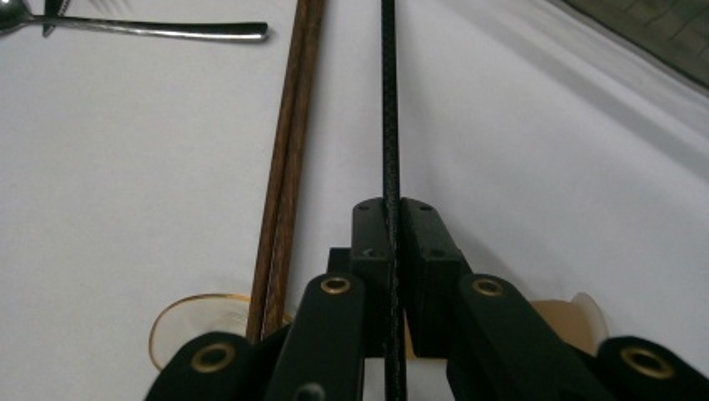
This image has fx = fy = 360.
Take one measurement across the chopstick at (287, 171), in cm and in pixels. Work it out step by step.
Actual size ≈ 1.1 cm
Edges: (271, 169), (299, 173)
Size in pixels = √((299 - 271)² + (173 - 169)²) = 28 px
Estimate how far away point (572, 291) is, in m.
0.114
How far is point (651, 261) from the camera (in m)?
0.114
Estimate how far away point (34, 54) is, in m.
0.180
